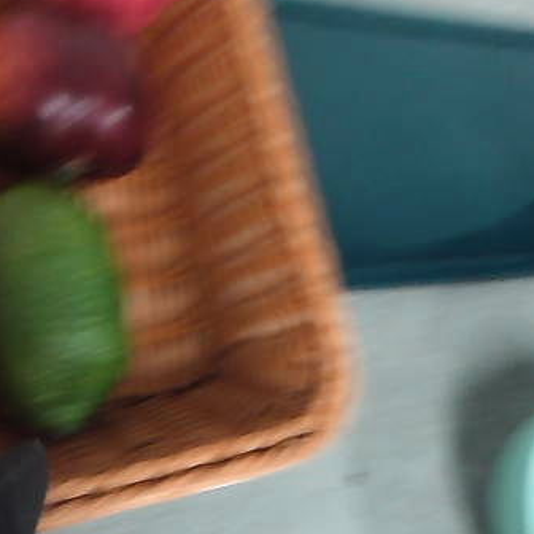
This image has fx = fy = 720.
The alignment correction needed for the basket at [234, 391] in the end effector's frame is 3.2 cm left and 6.8 cm down.
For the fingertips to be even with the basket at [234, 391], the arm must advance 14.4 cm.
